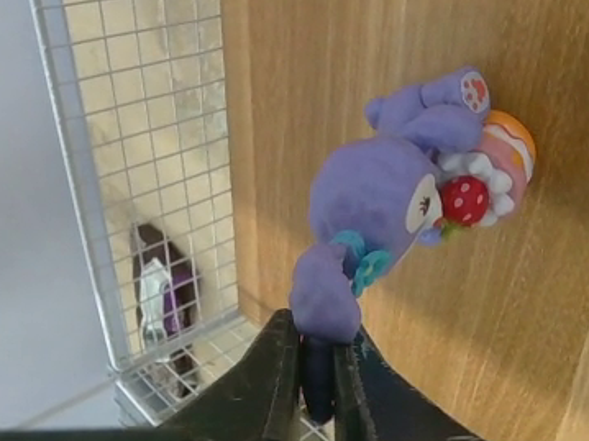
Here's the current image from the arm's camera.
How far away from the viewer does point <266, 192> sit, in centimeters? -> The depth is 27.6 cm.
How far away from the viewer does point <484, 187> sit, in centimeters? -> The depth is 15.3 cm.
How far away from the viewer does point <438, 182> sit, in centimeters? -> The depth is 15.3 cm.
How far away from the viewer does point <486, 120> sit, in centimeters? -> The depth is 16.7 cm.
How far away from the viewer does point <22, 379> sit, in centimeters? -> The depth is 52.1 cm.
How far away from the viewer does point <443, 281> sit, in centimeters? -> The depth is 21.4 cm.
